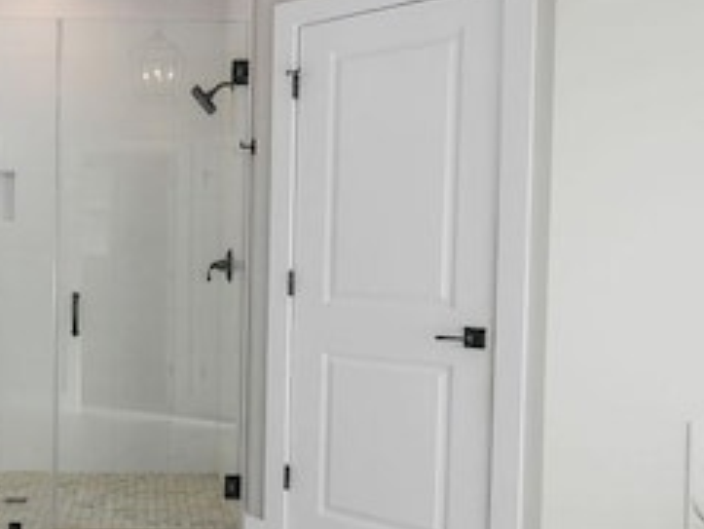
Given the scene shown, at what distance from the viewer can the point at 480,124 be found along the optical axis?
2.70 meters

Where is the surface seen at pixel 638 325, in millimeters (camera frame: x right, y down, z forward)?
(821, 195, 2669)

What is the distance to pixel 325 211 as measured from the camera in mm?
2935

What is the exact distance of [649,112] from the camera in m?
2.68

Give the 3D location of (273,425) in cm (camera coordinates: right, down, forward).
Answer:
(-32, 61, 300)

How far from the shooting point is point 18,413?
358 centimetres

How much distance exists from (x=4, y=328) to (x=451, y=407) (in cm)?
212

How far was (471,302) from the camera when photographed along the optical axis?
270 centimetres

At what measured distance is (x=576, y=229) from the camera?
2628 mm

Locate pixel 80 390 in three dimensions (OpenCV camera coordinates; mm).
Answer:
(-1311, 607, 3596)

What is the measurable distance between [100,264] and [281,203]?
113 centimetres

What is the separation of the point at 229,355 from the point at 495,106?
1.53 metres

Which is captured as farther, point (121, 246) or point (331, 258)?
point (121, 246)

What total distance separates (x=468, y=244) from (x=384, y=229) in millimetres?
297

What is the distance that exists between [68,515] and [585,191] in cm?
236

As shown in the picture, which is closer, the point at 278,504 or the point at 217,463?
the point at 278,504

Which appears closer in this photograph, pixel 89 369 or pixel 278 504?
pixel 278 504

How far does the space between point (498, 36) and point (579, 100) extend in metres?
0.32

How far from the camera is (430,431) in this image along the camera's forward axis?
2748mm

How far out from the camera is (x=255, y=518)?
119 inches

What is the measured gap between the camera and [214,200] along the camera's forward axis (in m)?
3.68
